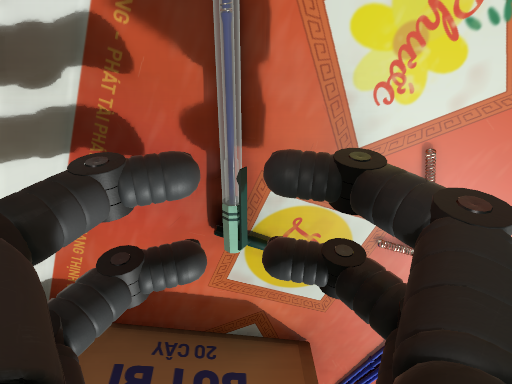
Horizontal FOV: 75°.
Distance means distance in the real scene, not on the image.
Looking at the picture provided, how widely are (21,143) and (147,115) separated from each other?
48 millimetres

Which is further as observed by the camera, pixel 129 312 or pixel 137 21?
pixel 129 312

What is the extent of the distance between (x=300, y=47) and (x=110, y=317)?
4.59 inches

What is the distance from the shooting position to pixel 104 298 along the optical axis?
10.5 centimetres

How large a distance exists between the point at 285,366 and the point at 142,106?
0.176 m

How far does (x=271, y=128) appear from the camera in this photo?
0.147m

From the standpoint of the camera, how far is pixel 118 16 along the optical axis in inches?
4.73

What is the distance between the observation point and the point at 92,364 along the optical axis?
185 millimetres

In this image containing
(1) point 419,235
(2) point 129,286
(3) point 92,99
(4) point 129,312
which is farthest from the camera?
(4) point 129,312

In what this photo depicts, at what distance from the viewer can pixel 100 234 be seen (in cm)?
17.2

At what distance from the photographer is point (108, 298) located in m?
0.106

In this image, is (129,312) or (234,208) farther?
(129,312)

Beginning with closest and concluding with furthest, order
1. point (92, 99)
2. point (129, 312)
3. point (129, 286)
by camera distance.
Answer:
1. point (129, 286)
2. point (92, 99)
3. point (129, 312)

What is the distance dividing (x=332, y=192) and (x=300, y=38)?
0.064 m

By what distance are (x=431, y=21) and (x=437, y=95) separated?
0.100ft

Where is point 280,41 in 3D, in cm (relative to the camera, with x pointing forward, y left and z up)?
(12.8, -0.9, 5.7)

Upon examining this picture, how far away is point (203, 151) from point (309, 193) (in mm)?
64

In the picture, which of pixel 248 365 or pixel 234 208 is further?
pixel 248 365

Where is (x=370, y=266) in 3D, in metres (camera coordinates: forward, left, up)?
(0.114, -0.039, -0.025)

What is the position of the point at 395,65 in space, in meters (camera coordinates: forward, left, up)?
(0.136, -0.056, 0.051)

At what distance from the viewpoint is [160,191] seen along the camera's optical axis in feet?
0.333

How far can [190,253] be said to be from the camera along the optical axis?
0.122 meters

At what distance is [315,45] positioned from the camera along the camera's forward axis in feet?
0.425
